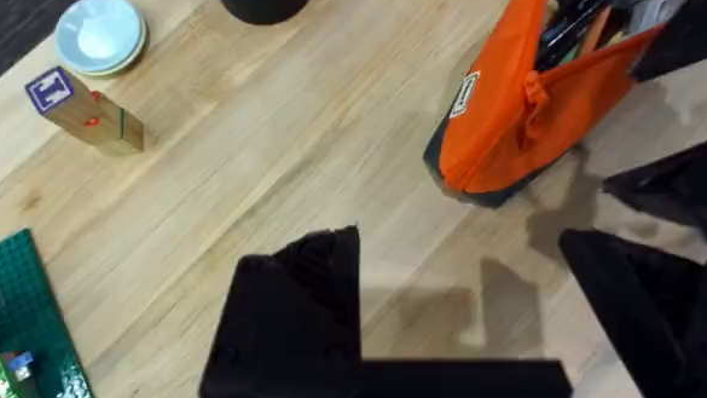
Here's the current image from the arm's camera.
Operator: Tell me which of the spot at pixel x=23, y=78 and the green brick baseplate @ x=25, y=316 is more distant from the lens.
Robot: the spot at pixel x=23, y=78
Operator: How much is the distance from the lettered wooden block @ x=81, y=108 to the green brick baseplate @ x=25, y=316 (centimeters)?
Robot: ~17.9 cm
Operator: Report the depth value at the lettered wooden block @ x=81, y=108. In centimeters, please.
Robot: ~32.4 cm
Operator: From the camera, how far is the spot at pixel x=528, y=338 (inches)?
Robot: ~13.1 in
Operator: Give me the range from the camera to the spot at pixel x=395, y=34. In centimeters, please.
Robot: ~40.6 cm
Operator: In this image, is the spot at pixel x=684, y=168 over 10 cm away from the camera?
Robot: yes
